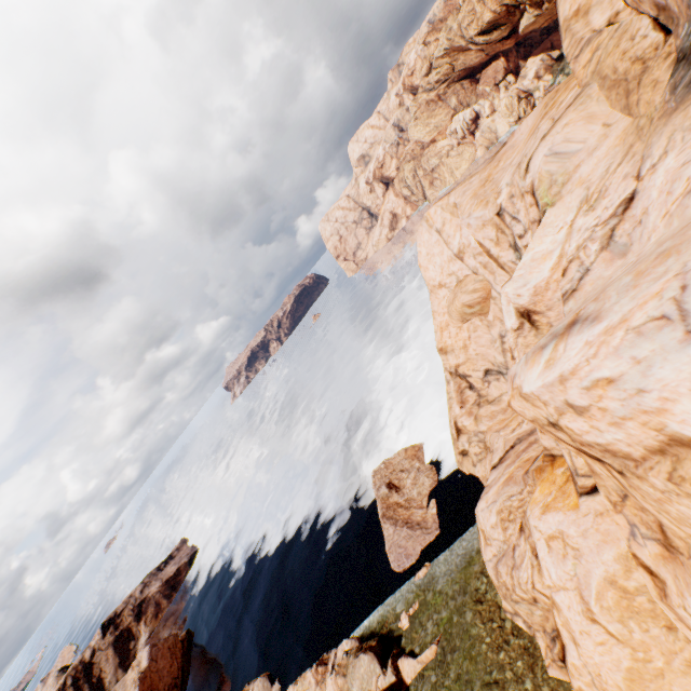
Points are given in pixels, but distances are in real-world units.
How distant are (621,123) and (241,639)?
6482 centimetres

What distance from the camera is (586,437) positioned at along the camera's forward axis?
7.83 metres

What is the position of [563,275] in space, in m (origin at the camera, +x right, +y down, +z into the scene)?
(8.29, -2.65, 13.16)

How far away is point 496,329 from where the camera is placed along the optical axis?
1154 inches

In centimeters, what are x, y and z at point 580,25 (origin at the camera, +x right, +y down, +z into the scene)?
(1107, -1509, 1628)

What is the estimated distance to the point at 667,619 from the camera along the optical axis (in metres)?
11.8

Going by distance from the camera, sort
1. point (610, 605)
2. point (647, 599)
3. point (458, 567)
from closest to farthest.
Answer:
1. point (647, 599)
2. point (610, 605)
3. point (458, 567)

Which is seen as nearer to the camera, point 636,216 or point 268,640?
point 636,216

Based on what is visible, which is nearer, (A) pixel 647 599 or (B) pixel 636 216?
(B) pixel 636 216

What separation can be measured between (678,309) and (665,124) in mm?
8874

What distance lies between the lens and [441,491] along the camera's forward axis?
35.8 metres

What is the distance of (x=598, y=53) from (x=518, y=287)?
10.4 meters

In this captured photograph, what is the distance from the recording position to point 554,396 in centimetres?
786

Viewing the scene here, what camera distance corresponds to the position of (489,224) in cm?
2172

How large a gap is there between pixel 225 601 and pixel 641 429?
71.2 m

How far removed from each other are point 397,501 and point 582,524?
26.3 metres

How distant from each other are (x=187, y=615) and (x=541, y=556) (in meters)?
77.3

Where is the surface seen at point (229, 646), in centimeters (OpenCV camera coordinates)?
(-1641, 4251, 4884)

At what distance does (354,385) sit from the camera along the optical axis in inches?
2899

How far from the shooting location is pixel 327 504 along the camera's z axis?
51.9 m

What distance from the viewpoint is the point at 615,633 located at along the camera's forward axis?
13008 millimetres

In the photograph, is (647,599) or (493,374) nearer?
(647,599)

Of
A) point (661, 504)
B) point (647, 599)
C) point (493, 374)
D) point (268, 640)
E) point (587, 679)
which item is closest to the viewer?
point (661, 504)
